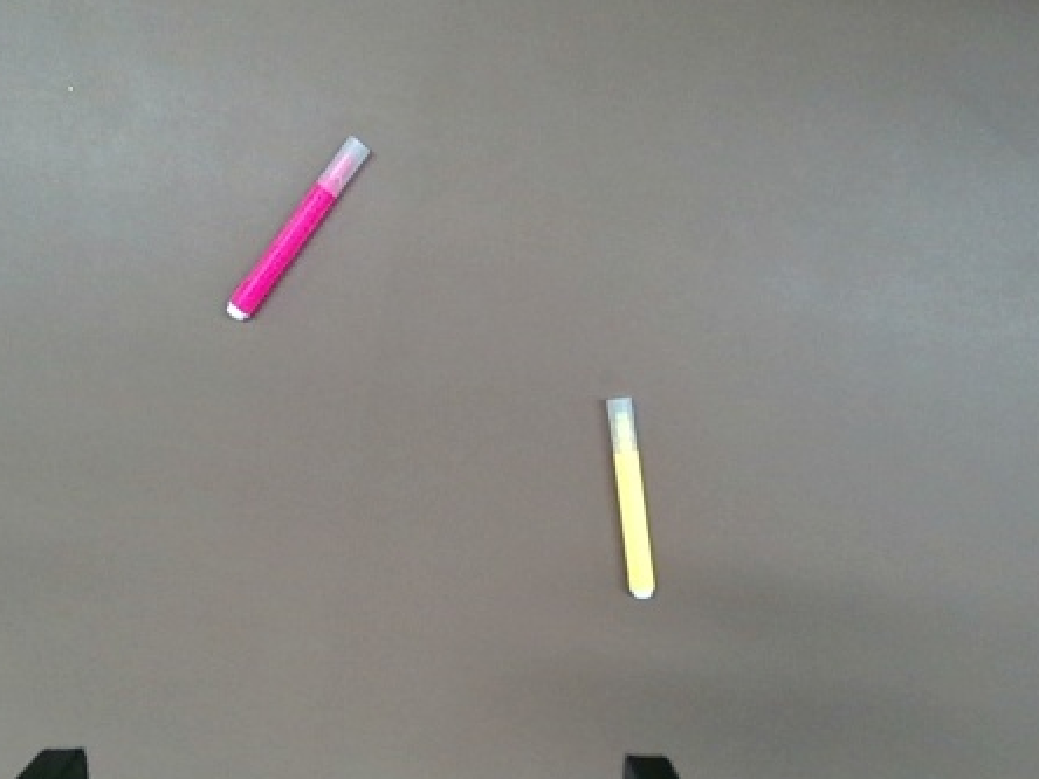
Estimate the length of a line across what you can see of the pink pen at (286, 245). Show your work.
True span ≈ 13.4 cm
Edges: (233, 318), (362, 143)
Span in the image = sqrt((362 - 233)^2 + (318 - 143)^2) = 217 px
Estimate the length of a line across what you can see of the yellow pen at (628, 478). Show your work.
True span ≈ 13.3 cm
Edges: (619, 397), (643, 597)
Span in the image = sqrt((643 - 619)^2 + (597 - 397)^2) = 201 px
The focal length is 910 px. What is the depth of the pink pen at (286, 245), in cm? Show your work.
Depth = focal length * true span / span in the image = 910 * 13.4 / 217 = 56.2 cm
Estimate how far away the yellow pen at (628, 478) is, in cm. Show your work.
Depth = focal length * true span / span in the image = 910 * 13.3 / 201 = 60.2 cm
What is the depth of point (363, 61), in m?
0.550
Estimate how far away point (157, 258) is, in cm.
57.2
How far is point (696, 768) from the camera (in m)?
0.617
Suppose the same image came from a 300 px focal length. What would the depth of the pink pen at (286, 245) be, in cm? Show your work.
Depth = focal length * true span / span in the image = 300 * 13.4 / 217 = 18.5 cm
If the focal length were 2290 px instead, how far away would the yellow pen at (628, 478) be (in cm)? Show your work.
Depth = focal length * true span / span in the image = 2290 * 13.3 / 201 = 151.5 cm
